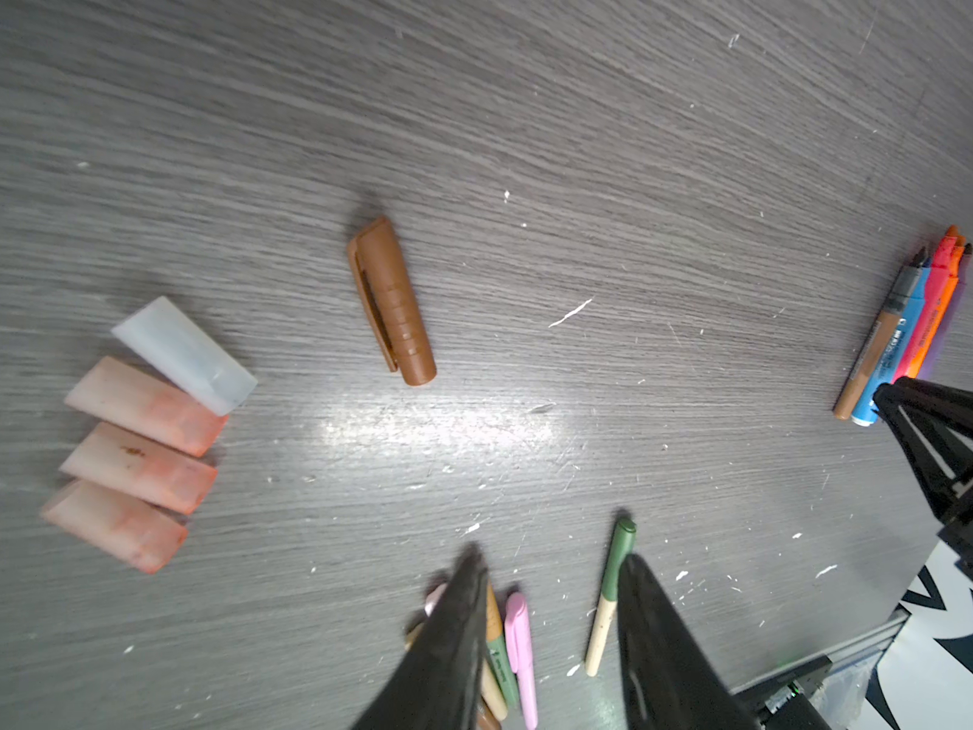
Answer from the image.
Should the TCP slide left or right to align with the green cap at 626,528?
right

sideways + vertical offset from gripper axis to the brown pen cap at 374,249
left: 5.6 centimetres and up: 5.6 centimetres

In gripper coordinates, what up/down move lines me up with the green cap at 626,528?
down: 11.7 centimetres

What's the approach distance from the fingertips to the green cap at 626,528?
~11.6 centimetres

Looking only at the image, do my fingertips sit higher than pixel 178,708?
yes

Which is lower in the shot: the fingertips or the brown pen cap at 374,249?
the fingertips

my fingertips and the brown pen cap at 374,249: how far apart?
~10.6 centimetres

